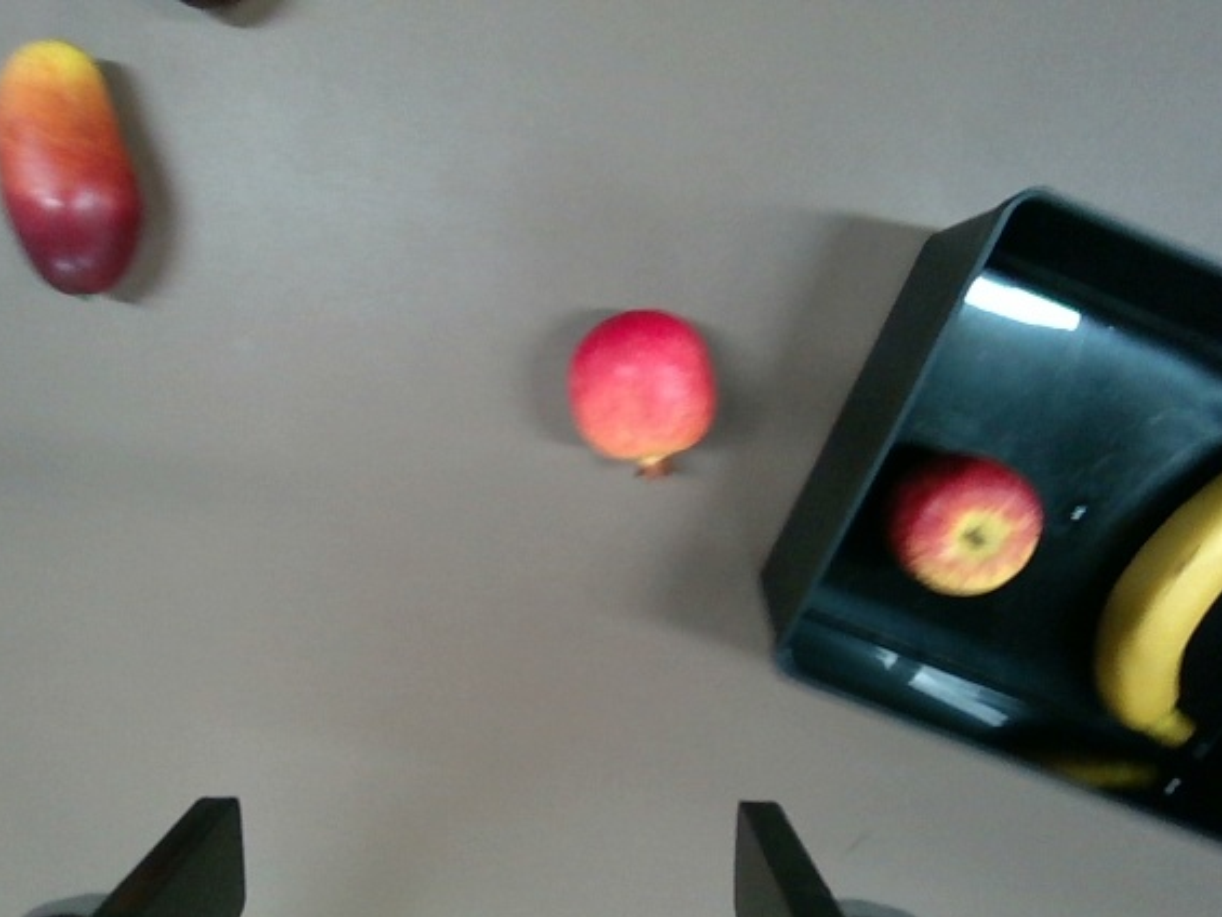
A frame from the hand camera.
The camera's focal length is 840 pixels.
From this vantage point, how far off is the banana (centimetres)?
45.1 centimeters
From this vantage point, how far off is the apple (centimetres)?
41.8 centimeters
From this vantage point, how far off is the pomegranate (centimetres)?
40.6 centimeters
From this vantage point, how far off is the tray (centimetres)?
40.2 centimeters
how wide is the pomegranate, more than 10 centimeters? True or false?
false
